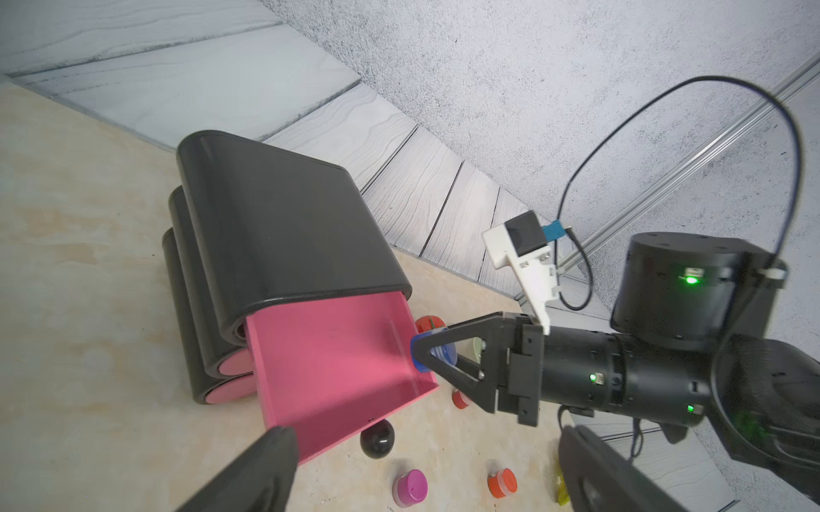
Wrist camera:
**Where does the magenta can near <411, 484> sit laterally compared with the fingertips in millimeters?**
Left by 8 millimetres

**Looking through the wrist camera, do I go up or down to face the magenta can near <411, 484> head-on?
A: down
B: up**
A

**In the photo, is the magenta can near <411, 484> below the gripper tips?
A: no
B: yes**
B

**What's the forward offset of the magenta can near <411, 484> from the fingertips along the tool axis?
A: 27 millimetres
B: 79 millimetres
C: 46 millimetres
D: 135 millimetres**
D

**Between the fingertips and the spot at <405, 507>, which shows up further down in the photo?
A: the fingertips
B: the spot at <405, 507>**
B

